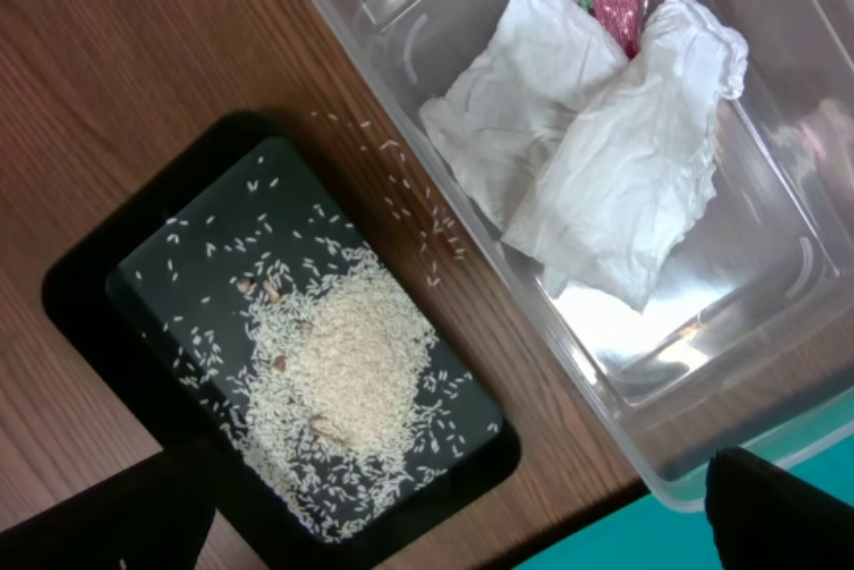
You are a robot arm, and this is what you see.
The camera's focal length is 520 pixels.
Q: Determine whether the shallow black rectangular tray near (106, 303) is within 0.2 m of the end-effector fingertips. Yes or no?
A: No.
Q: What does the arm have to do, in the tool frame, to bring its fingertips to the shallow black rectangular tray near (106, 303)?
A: 0.241 m to the left; 0.089 m down; 0.231 m forward.
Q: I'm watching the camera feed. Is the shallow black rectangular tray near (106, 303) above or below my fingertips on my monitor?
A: Above.
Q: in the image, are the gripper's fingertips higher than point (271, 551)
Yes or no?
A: Yes.
